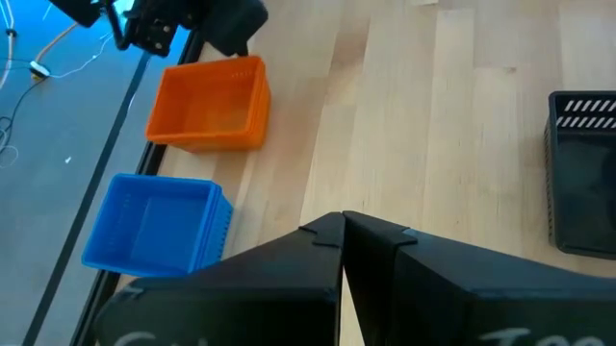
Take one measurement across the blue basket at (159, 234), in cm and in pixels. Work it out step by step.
Real size ≈ 16.0 cm
Edges: (96, 222), (226, 232)
Apparent size = √((226 - 96)² + (232 - 222)²) = 130 px
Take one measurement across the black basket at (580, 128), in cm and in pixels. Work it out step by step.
Real size ≈ 15.4 cm
Edges: (580, 91), (580, 254)
Apparent size = 254 - 91 = 163 px
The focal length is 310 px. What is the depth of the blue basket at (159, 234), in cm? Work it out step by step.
Depth = focal length × real size / apparent size = 310 × 16.0 / 130 = 38.2 cm
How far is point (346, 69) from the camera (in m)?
0.459
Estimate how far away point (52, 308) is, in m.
1.399
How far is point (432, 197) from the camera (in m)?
0.350
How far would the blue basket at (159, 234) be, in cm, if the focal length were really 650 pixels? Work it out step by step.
Depth = focal length × real size / apparent size = 650 × 16.0 / 130 = 80.0 cm
